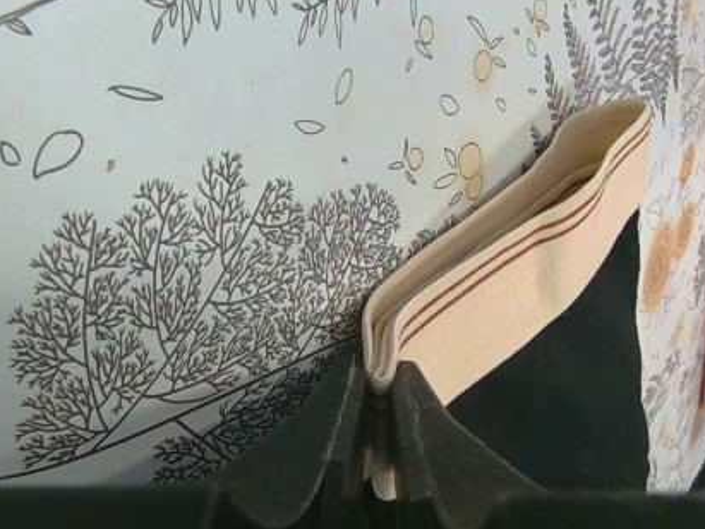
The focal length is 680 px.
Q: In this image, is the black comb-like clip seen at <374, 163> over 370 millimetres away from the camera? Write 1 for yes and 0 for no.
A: I can't find the black comb-like clip in this picture.
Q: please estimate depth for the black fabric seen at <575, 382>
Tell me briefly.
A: Estimated at 241 millimetres.
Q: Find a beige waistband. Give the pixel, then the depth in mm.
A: <534, 243>, 185 millimetres
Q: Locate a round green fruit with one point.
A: I don't see a round green fruit.
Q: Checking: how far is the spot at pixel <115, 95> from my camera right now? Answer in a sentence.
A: The spot at pixel <115, 95> sits about 100 millimetres away.
